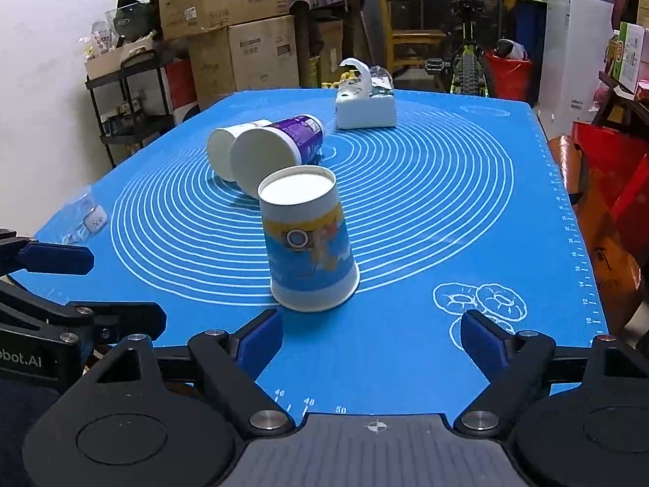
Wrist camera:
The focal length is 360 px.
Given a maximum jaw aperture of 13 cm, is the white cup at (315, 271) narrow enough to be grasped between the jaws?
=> Yep.
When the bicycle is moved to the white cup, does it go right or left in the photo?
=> Left.
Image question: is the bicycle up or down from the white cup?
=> Up.
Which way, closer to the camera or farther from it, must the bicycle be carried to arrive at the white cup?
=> Closer.
